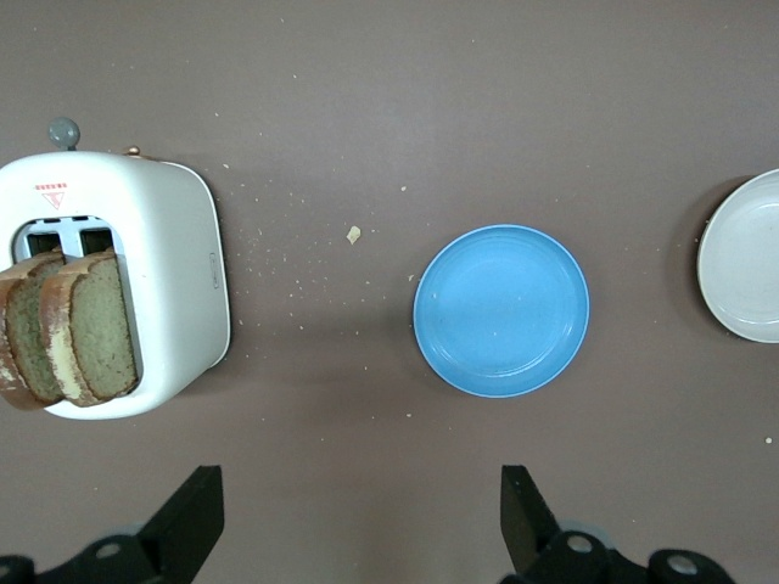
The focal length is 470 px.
Question: Trimming the picture strip by strip from its top, does the toaster at (79, 201) survive longer than the slice at (85, 329)?
(1) no
(2) yes
Answer: 1

Question: Which direction, right or left, would you tug the toaster at (79, 201) to get it farther from the middle of the image?
(1) right
(2) left
Answer: 2

Question: Would moving the gripper right in the camera's view bring it closer to the toaster at (79, 201)?
(1) no
(2) yes
Answer: 1

